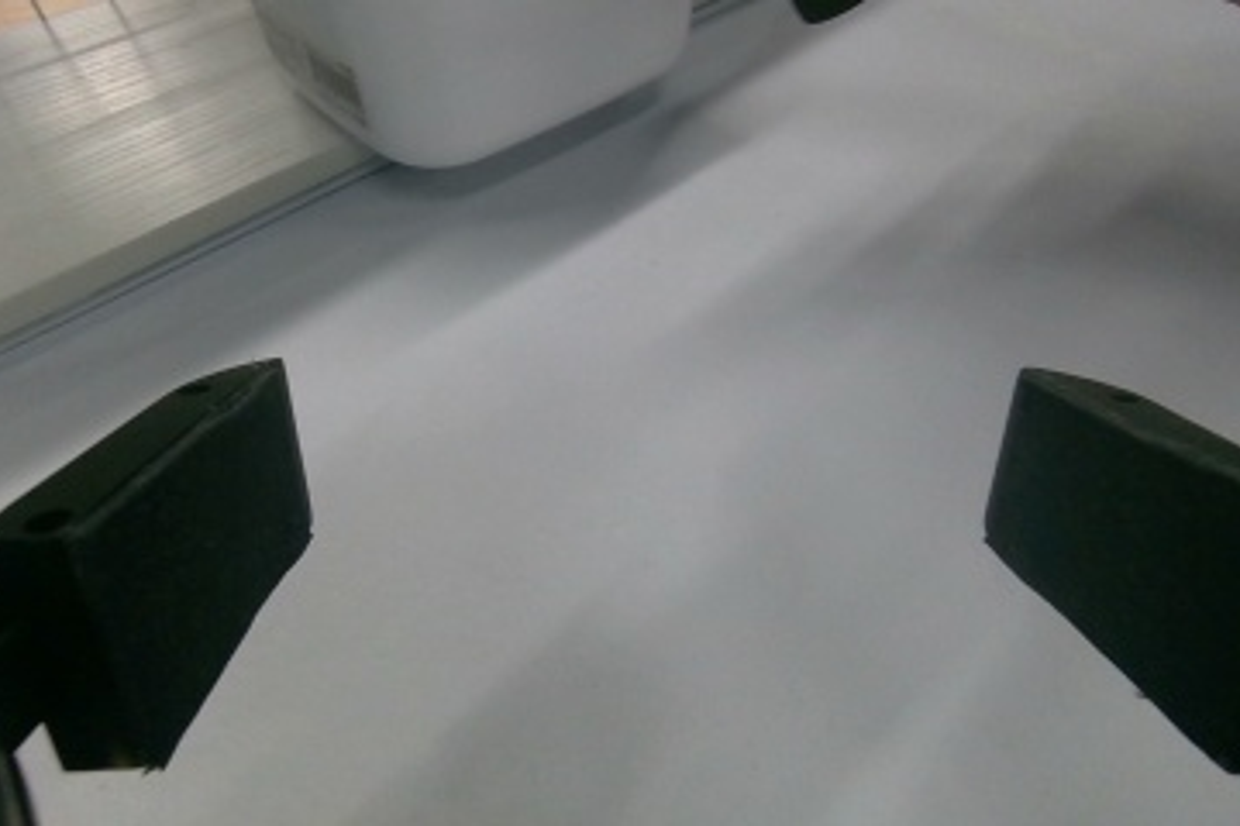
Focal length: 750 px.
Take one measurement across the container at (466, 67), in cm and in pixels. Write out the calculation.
Real size ≈ 11.1 cm
Opposite edges: (291, 84), (642, 84)
Apparent size = 642 - 291 = 351 px
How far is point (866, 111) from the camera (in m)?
0.264
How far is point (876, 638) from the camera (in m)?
0.146
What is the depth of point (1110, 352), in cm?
19.3
